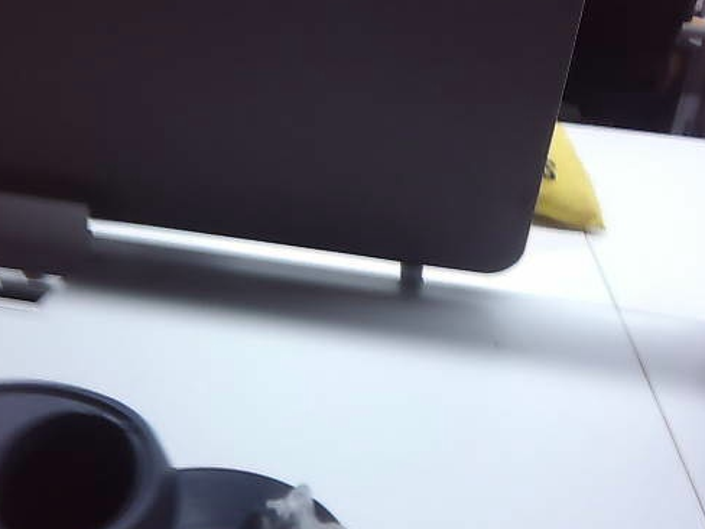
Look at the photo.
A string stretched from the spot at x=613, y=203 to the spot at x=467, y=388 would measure 0.523 metres.
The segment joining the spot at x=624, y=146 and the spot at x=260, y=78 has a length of 0.835 metres.
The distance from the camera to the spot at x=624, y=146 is 1.193 metres.
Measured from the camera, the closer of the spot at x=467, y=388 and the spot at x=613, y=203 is the spot at x=467, y=388.
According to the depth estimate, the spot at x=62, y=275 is 0.619 metres from the camera.
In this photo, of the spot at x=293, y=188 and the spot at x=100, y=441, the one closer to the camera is the spot at x=100, y=441.
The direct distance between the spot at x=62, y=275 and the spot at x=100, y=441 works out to 0.456 metres.
